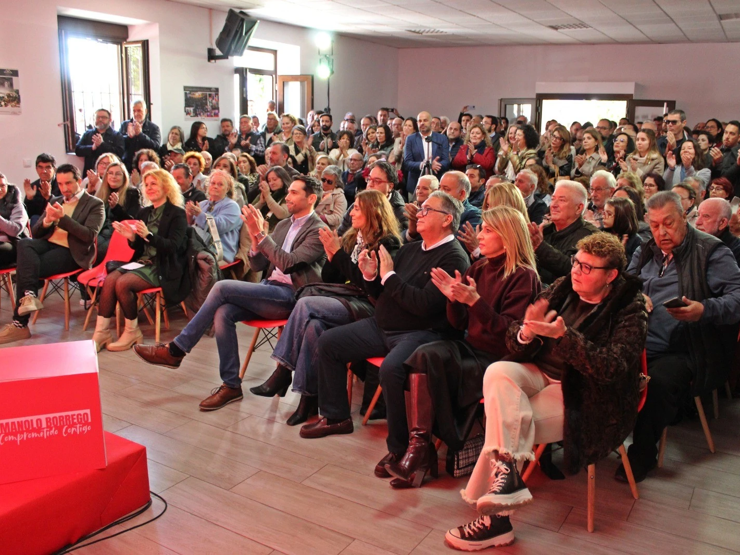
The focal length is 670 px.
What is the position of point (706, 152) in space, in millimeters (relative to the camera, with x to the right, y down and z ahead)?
(3299, -1226, 6520)

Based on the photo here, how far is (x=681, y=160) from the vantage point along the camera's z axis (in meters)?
5.91

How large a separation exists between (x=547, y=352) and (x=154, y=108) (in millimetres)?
8496

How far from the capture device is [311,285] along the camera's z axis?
3536mm

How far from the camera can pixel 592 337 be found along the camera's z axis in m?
2.42

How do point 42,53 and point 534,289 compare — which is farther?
point 42,53

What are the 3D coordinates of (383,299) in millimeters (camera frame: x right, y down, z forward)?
(60, 99, 3076)

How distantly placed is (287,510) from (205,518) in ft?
0.97

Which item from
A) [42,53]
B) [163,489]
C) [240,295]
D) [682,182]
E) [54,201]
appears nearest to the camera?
[163,489]

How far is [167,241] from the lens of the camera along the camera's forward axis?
14.2 feet

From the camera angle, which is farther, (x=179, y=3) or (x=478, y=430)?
(x=179, y=3)

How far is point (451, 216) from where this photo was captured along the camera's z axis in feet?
10.1

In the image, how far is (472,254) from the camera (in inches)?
147

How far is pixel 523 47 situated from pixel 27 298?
41.3 ft

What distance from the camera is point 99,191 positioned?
5384 mm

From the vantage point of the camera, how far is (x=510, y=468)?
229cm

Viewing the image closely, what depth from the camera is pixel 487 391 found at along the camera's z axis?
2431mm

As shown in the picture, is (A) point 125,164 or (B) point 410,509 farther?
(A) point 125,164

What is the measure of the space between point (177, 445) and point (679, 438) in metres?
2.34

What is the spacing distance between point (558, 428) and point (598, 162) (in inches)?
178

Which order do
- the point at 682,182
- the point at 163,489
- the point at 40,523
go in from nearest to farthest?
the point at 40,523 < the point at 163,489 < the point at 682,182

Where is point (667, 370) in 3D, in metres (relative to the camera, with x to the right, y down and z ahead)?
(1.25, 0.39, 2.81)

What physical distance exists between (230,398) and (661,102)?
11.7 m
